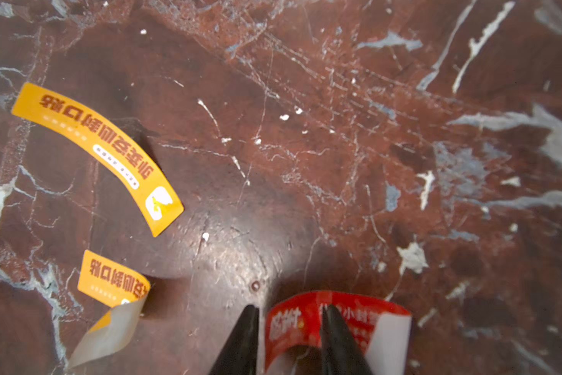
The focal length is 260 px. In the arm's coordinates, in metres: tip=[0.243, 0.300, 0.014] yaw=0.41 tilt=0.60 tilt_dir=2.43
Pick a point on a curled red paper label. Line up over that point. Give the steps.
Curled red paper label: at (371, 313)
Where the gripper would land: (293, 312)
Gap right in the picture ≈ 0.029 m
Gap up in the picture ≈ 0.003 m
Picture right, in the arm's axes = (cos(yaw), sin(yaw)) = (cos(0.41), sin(0.41)) = (0.917, 0.399)
Picture up, in the arm's axes = (-sin(yaw), cos(yaw)) = (-0.399, 0.917)
Move = gap right × picture right + gap up × picture up = 0.029 × (0.917, 0.399) + 0.003 × (-0.399, 0.917) = (0.025, 0.014) m
New position = tip + move = (0.243, 0.300) + (0.025, 0.014) = (0.268, 0.314) m
Length of the move = √(0.025² + 0.014²) = 0.029 m
Lined up before moving (within 0.02 m)? 0.029 ≥ 0.02, so no
